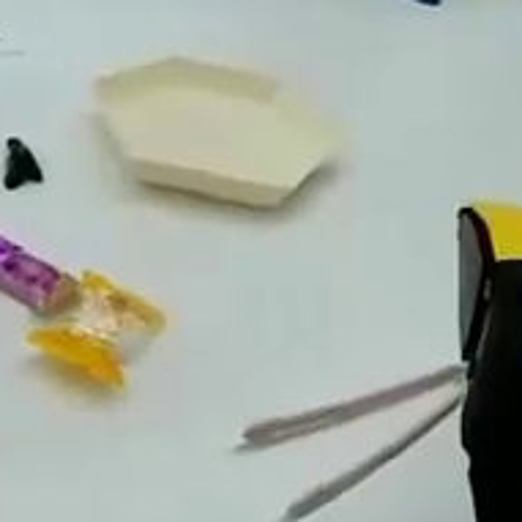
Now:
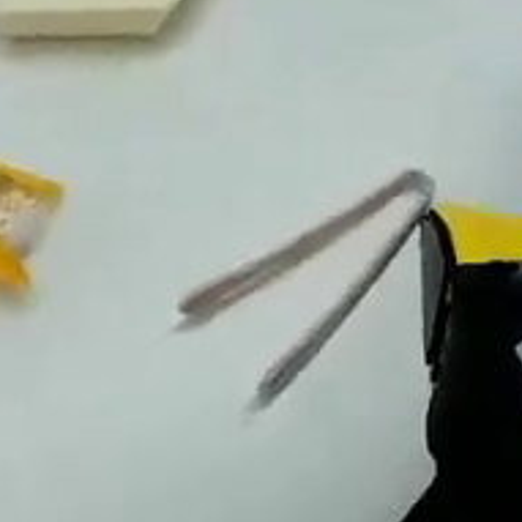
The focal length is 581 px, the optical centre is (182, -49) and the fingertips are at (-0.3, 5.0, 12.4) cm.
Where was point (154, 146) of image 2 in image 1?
[253, 302]
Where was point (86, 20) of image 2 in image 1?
[215, 182]
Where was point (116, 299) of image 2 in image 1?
[193, 416]
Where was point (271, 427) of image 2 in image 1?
out of view
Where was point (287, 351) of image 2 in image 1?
[321, 485]
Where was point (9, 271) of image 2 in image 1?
[108, 373]
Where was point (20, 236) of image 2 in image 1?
[125, 348]
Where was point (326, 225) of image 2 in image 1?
[377, 394]
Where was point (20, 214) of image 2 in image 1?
[130, 331]
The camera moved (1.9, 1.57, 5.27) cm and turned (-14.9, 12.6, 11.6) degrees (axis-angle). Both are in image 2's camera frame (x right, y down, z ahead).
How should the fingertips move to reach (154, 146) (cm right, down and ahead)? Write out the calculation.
Match in image 1: (253, 302)
Lens distortion: too large to triangulate
Estimated depth ≈ 29.2 cm
Right of the camera ≈ -1.5 cm
Down from the camera ≈ 10.2 cm
Offset = (right, down, depth) − fingertips = (-1.5, 10.2, 29.2) − (-0.3, 5.0, 12.4) = (-1.2, 5.2, 16.8) cm
Between the fingers? no
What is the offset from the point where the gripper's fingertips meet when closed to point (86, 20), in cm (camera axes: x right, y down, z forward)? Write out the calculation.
Match in image 1: (215, 182)
Lens distortion: too large to triangulate
Estimated depth ≈ 35.5 cm
Right of the camera ≈ -6.0 cm
Down from the camera ≈ 4.3 cm
Offset = (right, down, depth) − fingertips = (-6.0, 4.3, 35.5) − (-0.3, 5.0, 12.4) = (-5.7, -0.7, 23.1) cm
Between the fingers? no
